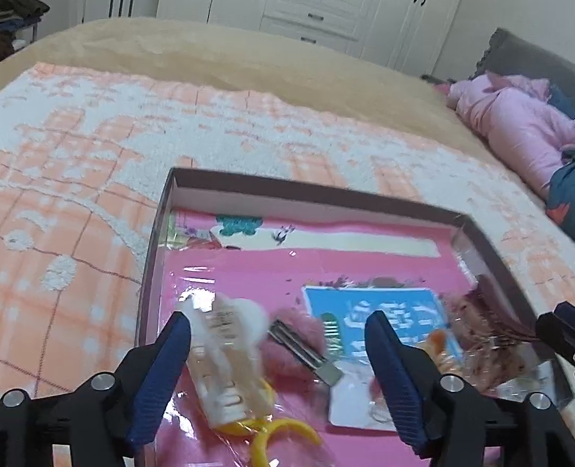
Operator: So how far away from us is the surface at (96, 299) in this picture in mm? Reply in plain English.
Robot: Somewhere near 168 mm.
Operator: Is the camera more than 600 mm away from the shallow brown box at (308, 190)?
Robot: no
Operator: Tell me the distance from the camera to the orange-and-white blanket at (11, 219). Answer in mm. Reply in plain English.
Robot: I'd say 182 mm.
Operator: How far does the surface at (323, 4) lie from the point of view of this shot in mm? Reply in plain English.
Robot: I'd estimate 2064 mm.
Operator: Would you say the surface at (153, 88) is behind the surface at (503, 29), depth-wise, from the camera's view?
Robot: no
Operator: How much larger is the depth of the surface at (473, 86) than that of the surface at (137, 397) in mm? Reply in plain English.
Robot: My estimate is 981 mm.
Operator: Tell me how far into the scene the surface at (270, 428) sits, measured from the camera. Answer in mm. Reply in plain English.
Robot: I'd estimate 132 mm.
